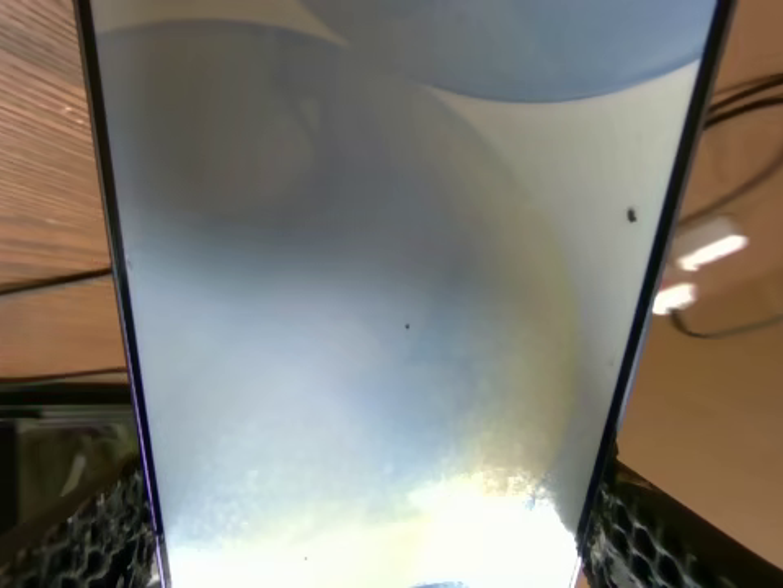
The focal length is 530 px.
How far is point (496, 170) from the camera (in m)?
0.070
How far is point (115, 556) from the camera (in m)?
0.077
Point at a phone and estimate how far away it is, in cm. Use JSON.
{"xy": [395, 164], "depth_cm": 7.0}
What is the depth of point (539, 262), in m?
0.075
